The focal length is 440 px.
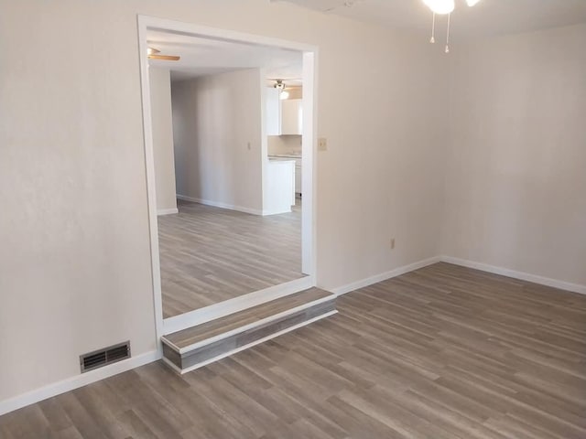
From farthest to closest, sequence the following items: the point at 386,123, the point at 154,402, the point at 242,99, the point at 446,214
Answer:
the point at 242,99, the point at 446,214, the point at 386,123, the point at 154,402

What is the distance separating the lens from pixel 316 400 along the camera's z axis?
2586mm

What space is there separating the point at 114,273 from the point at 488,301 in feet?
10.7

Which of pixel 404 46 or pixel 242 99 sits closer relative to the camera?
pixel 404 46

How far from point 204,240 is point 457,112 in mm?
3433

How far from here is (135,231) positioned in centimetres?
284

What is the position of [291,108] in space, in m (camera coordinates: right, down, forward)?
(-0.03, -2.41, 9.57)

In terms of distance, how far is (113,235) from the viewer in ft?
8.98

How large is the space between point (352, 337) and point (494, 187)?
260 cm

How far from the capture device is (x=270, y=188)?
7500 mm

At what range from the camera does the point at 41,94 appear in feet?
7.85

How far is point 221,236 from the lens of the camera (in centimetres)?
595

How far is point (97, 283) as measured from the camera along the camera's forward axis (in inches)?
107

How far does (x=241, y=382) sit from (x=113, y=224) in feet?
4.15

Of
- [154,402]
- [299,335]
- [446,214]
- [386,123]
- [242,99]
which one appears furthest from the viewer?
[242,99]

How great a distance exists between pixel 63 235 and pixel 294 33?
7.41 ft

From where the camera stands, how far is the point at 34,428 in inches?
91.9

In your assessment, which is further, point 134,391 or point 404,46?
point 404,46

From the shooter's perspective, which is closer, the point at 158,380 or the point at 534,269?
the point at 158,380

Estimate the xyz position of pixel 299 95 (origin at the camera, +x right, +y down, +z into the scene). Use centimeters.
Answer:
(16, -294, 1045)

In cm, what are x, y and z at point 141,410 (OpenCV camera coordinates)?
(-86, 108, 250)

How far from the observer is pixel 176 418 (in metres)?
2.42

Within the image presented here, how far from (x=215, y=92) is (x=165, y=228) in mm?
2882
